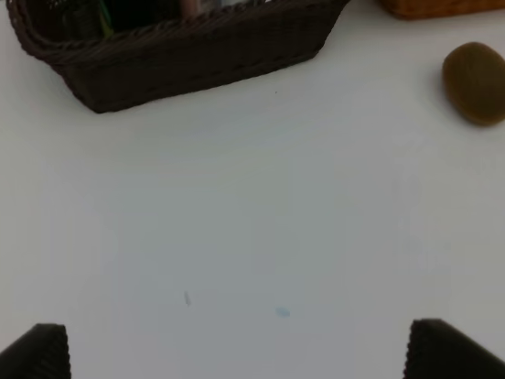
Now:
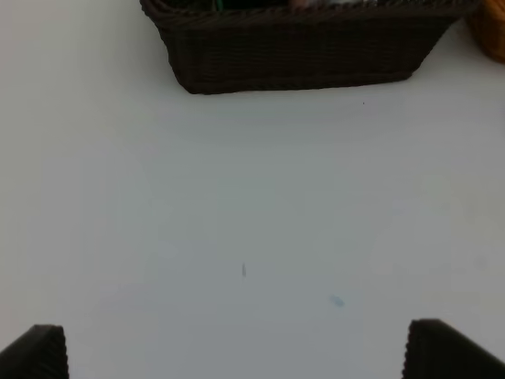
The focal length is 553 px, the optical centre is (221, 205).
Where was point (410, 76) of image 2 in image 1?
[317, 54]
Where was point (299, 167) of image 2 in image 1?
[222, 177]
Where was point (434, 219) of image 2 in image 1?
[358, 206]
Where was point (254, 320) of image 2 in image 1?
[201, 351]
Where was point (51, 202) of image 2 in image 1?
out of view
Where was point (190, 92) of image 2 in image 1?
[96, 112]
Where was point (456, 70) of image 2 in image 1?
[362, 36]
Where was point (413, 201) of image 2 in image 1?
[336, 192]
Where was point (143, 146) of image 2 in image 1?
[58, 184]
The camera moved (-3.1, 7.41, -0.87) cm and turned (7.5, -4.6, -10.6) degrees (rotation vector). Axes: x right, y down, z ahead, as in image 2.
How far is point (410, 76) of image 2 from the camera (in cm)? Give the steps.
In image 1: (317, 54)
Lens distortion: small
With the camera's turn undone = (317, 54) rotated by (-7.5, 4.6, 10.6) degrees = (380, 151)
Parallax in y = 151 - 76 = 75 px
Pixels from centre = 151 - 205 = -54 px
Depth = (focal length * move down - pixels from centre * move ahead) / parallax = (553 * 7.41 - (-54) * (-0.87)) / 75 = (4097.73 - 46.98) / 75 = 4050.75 / 75 = 54.0 cm
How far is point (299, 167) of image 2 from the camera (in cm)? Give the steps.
In image 1: (222, 177)
Lens distortion: small
With the camera's turn undone = (222, 177) rotated by (-7.5, 4.6, 10.6) degrees = (265, 254)
Parallax in y = 254 - 167 = 87 px
Pixels from centre = 254 - 205 = 49 px
Depth = (focal length * move down - pixels from centre * move ahead) / parallax = (553 * 7.41 - 49 * (-0.87)) / 87 = (4097.73 - (-42.63)) / 87 = 4140.36 / 87 = 47.6 cm
